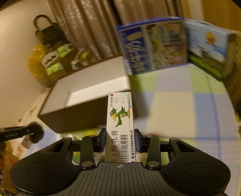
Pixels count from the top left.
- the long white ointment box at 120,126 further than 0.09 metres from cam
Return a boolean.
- true
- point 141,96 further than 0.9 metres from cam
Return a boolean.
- false
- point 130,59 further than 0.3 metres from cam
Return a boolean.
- true
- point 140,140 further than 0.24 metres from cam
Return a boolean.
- false
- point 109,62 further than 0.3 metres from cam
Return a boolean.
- true
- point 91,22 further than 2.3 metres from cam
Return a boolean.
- false
